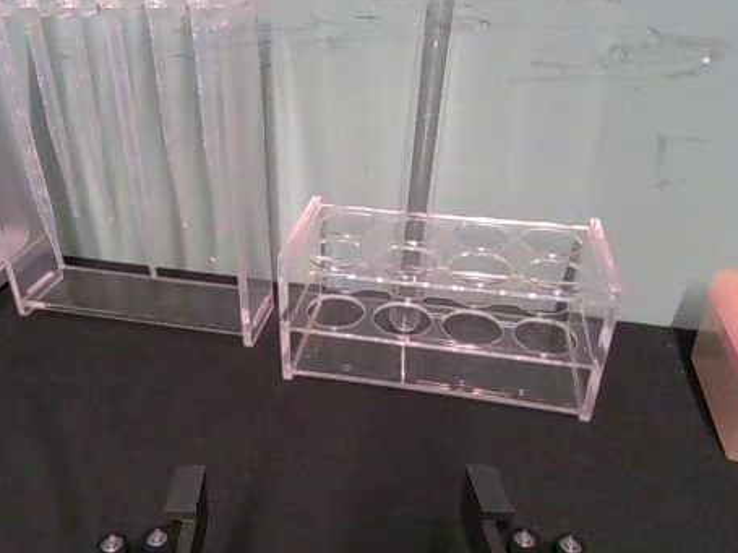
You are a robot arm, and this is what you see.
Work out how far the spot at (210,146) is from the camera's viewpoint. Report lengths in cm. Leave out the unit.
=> 37.0
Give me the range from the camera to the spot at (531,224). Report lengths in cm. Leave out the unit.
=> 36.0
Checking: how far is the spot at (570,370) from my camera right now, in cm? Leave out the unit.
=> 35.0
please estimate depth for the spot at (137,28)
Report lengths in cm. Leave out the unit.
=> 35.1
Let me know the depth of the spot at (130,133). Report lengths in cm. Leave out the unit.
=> 38.4
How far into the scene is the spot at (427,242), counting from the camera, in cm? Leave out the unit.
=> 37.9
